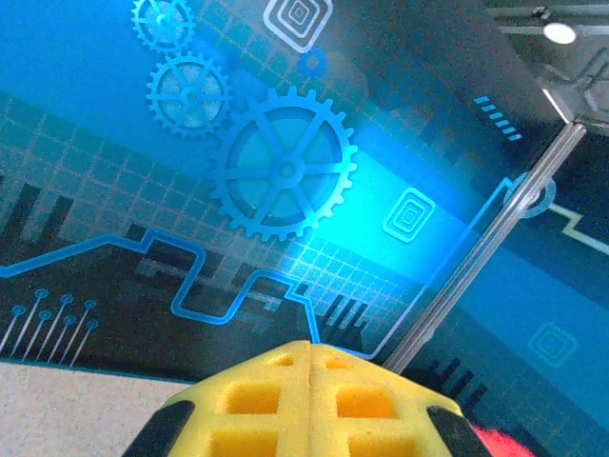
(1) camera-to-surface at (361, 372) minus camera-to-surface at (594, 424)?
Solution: -627 millimeters.
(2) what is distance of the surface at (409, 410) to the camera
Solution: 62 millimeters.
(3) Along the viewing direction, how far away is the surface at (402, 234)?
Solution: 862 millimeters.
